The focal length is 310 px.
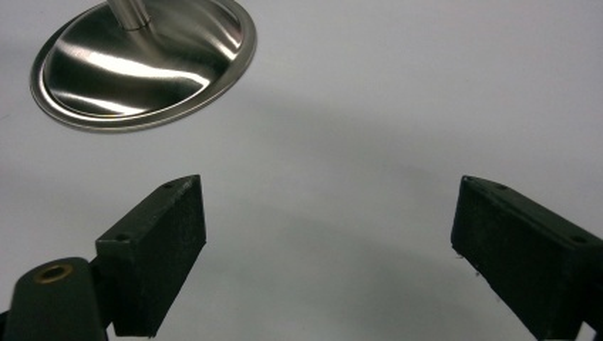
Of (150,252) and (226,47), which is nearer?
(150,252)

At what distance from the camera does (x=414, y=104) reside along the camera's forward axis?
16.8 centimetres

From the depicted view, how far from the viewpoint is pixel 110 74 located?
184mm

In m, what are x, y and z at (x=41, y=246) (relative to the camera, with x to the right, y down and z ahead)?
(-0.112, 0.033, 0.133)

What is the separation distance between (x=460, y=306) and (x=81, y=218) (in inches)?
6.42

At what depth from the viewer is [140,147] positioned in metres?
0.16

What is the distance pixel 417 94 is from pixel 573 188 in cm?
8.4

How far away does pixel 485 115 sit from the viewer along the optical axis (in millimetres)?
162

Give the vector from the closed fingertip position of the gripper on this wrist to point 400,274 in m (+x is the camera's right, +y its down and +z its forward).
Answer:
(0.030, 0.035, 0.008)

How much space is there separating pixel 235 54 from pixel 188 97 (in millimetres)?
42

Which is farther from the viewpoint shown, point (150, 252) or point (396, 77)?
point (396, 77)

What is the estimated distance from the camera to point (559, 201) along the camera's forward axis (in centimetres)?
13.5

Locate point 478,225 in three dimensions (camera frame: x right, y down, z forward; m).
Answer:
(0.046, 0.014, 0.080)

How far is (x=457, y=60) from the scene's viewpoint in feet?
0.61

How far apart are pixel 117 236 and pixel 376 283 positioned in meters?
0.09

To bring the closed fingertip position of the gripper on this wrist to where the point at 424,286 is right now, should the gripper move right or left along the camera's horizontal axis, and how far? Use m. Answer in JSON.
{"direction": "right", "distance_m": 0.039}

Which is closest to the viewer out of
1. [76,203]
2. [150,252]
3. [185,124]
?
[150,252]

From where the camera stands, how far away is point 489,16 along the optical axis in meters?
0.21

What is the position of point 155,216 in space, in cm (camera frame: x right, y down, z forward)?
(-3.1, 1.0, 6.7)

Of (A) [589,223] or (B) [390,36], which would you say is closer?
(A) [589,223]

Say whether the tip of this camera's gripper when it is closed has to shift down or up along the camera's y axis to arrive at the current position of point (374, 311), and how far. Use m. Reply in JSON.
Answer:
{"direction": "down", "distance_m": 0.046}

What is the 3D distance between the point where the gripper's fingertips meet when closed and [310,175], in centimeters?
3.5

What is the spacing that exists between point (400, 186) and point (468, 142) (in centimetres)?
4.5

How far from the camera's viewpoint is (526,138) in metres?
0.15

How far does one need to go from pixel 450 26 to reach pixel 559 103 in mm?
83

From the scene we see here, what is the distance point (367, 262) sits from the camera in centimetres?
12.4

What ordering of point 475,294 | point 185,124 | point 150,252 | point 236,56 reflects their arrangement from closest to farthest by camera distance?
point 150,252
point 475,294
point 185,124
point 236,56
